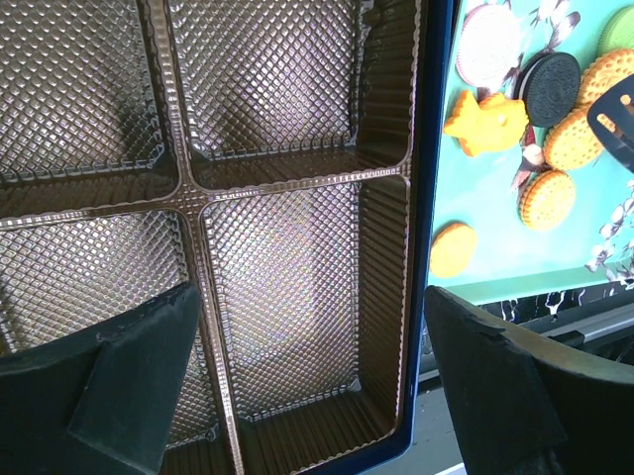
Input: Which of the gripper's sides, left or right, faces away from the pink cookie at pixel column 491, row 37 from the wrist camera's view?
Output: left
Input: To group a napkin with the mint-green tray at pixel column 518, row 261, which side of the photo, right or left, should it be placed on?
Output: right
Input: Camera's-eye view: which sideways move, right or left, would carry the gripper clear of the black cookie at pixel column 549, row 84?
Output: left
